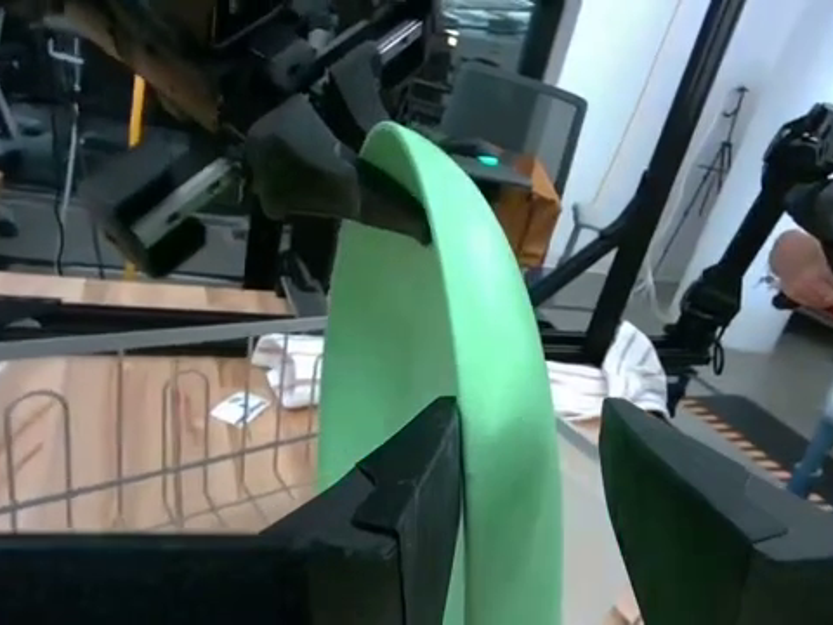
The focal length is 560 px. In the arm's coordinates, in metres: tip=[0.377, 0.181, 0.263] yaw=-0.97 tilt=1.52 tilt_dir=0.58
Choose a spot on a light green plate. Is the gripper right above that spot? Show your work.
Light green plate: at (464, 358)
Going straight down, the gripper lands at: (523, 416)
Error right in the image ≈ -0.014 m
Error up in the image ≈ 0.000 m
Image right, in the arm's axes = (cos(yaw), sin(yaw)) = (cos(-0.97), sin(-0.97)) = (0.565, -0.825)
Image up, in the arm's axes = (-sin(yaw), cos(yaw)) = (0.825, 0.565)
Move = error right × image right + error up × image up = -0.014 × (0.565, -0.825) + 0.000 × (0.825, 0.565) = (-0.008, 0.012) m
New position = tip + move = (0.377, 0.181) + (-0.008, 0.012) = (0.369, 0.193) m
Length of the move = √((-0.008)² + 0.012²) = 0.014 m
Lined up (within 0.02 m)? 0.014 < 0.02, so yes
